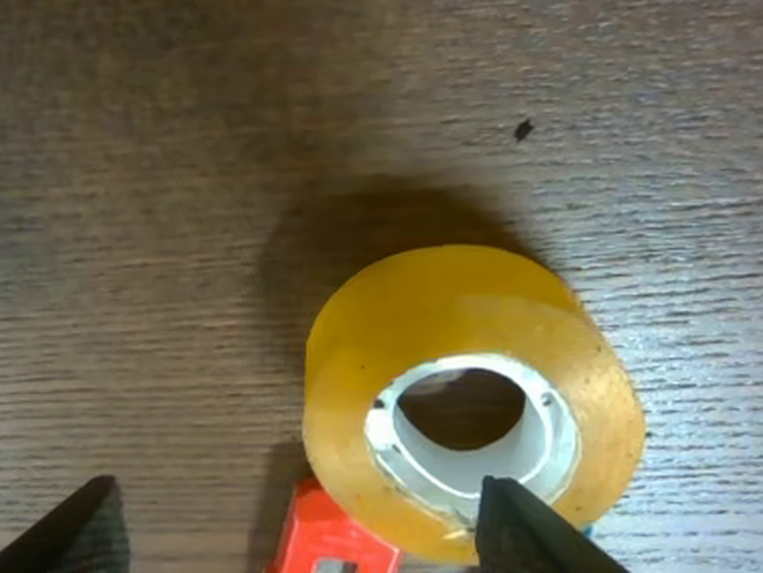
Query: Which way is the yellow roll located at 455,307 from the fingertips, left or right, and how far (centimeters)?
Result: Roughly 2.2 cm to the right.
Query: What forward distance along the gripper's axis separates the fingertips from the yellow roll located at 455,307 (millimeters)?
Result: 16 mm from the fingertips.
